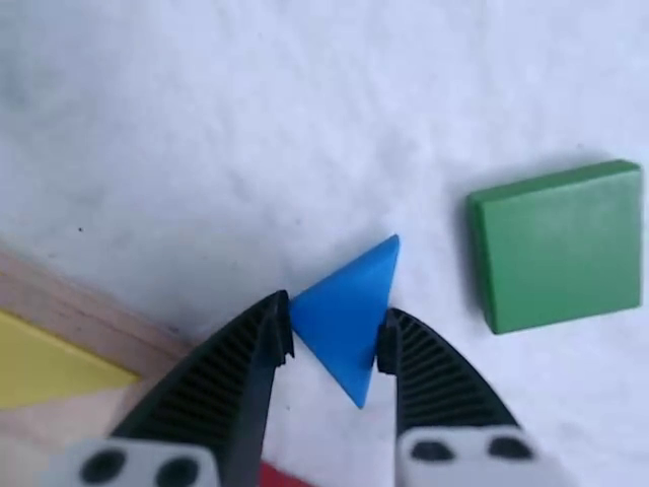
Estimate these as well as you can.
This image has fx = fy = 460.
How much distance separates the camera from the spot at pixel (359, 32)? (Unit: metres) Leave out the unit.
0.09
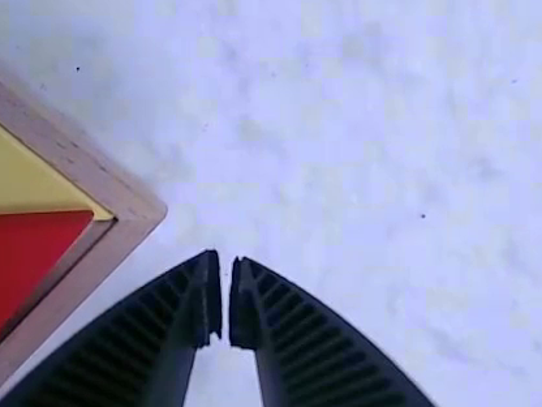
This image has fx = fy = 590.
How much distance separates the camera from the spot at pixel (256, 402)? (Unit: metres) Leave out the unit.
0.21
